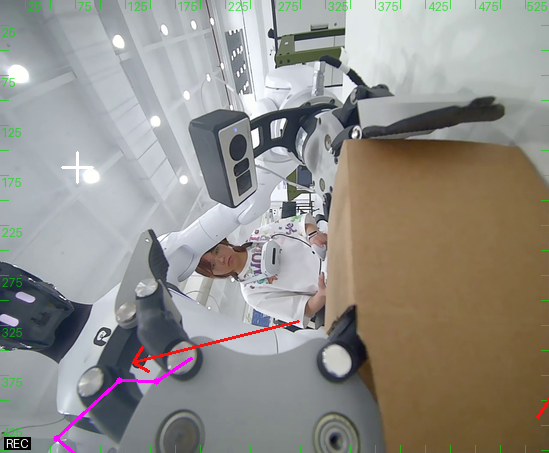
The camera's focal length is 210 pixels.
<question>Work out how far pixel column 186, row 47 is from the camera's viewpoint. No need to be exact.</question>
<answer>5.6 m</answer>
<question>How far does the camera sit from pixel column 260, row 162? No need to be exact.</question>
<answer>0.3 m</answer>
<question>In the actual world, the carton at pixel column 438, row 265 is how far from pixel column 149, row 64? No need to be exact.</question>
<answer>6.3 m</answer>
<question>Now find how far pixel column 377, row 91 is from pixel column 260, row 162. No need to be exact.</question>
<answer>0.2 m</answer>
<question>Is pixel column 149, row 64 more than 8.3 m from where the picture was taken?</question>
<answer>No</answer>
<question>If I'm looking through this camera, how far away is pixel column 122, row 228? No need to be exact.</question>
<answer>4.3 m</answer>
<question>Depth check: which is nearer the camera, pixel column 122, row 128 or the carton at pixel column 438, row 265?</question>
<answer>The carton at pixel column 438, row 265</answer>
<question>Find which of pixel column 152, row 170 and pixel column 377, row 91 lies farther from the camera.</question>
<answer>Pixel column 152, row 170</answer>
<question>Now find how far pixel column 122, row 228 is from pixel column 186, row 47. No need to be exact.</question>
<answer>5.2 m</answer>
